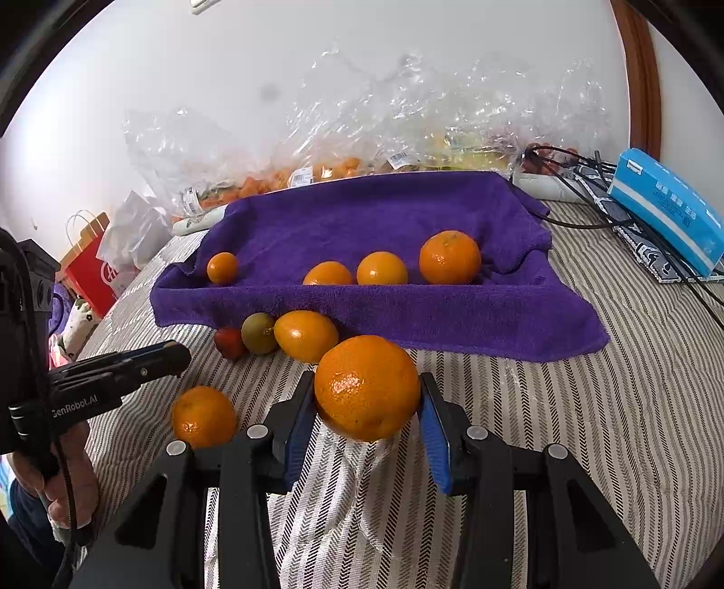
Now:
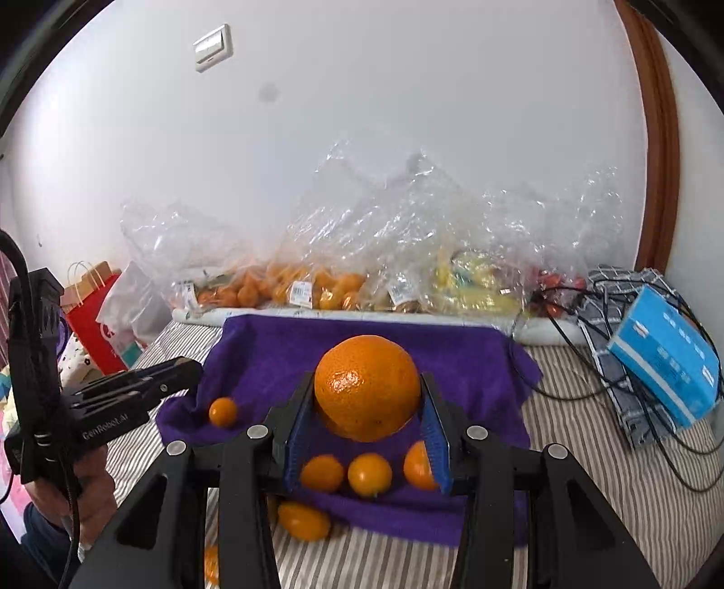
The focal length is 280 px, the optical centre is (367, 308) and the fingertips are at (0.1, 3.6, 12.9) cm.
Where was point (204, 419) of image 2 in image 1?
[202, 280]
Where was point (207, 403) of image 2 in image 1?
[206, 262]
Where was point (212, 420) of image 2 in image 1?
[210, 276]
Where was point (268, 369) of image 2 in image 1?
[268, 236]
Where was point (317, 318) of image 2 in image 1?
[318, 183]
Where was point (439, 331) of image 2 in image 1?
[441, 178]
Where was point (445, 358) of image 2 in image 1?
[451, 200]
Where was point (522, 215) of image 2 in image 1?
[510, 90]
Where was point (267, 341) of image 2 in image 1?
[268, 215]
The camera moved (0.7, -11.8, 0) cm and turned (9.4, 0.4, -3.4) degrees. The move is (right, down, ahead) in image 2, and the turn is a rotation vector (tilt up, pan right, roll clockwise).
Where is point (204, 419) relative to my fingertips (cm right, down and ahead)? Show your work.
Same point in image 1: (202, 280)
Lens distortion: too large to triangulate
Depth by eye ≈ 25.9 cm
Right of the camera ≈ -18.5 cm
Down from the camera ≈ 12.6 cm
From the fingertips = (right, down, depth) - fingertips = (-18.5, 12.6, 25.9) - (0.1, 3.6, 12.9) = (-18.6, 9.0, 13.0) cm
Would the fingertips close on that exact spot? no
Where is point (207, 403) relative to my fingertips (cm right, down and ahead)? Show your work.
Same point in image 1: (206, 262)
Lens distortion: too large to triangulate
Depth by eye ≈ 26.8 cm
Right of the camera ≈ -18.3 cm
Down from the camera ≈ 10.9 cm
From the fingertips = (right, down, depth) - fingertips = (-18.3, 10.9, 26.8) - (0.1, 3.6, 12.9) = (-18.4, 7.3, 13.9) cm
Would the fingertips close on that exact spot? no
